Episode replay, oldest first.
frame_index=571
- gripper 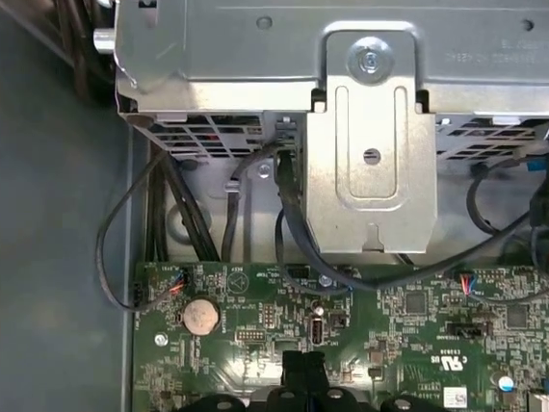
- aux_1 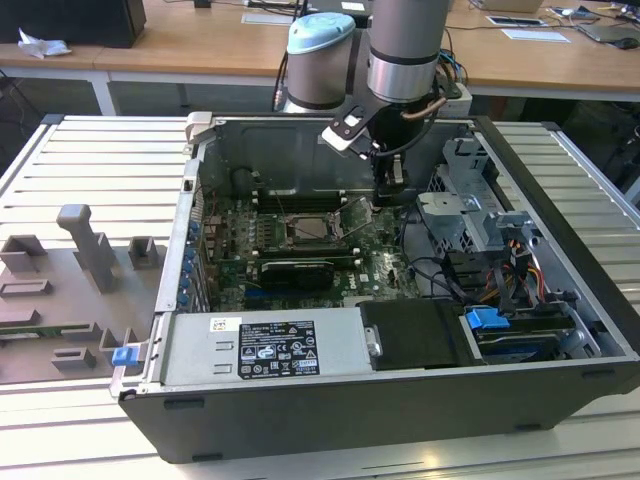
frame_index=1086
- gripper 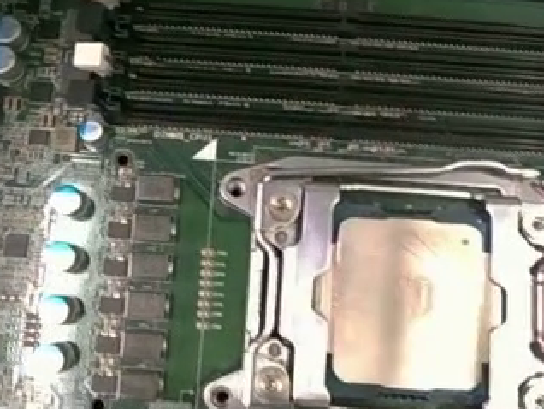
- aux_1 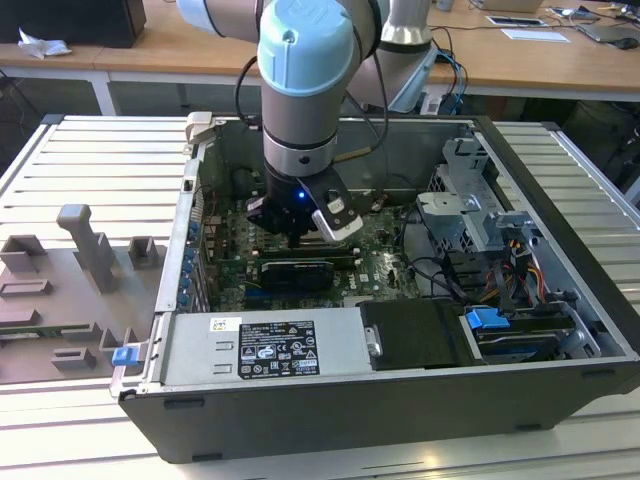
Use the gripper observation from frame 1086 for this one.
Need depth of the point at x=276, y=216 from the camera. 18.1cm
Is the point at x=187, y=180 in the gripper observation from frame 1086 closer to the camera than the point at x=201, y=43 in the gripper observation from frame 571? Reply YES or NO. NO
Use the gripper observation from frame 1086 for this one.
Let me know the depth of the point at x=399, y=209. 18.6cm
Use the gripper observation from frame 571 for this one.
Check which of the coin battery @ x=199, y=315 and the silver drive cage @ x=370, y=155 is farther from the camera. the coin battery
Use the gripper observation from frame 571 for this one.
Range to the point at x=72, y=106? 16.0cm
